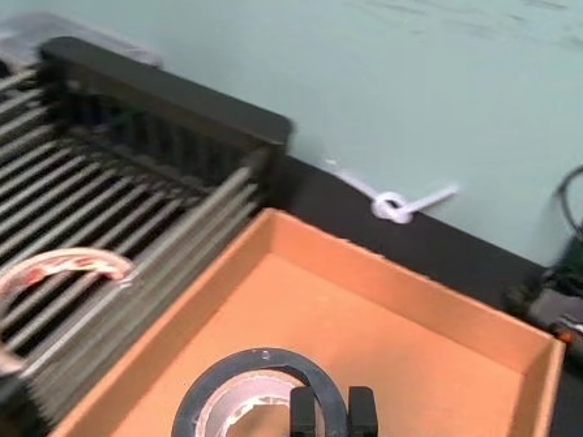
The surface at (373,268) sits 32.7 cm from the camera.
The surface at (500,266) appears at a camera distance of 37.9 cm.
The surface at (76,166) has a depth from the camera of 41.7 cm.
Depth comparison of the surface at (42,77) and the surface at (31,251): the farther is the surface at (42,77).
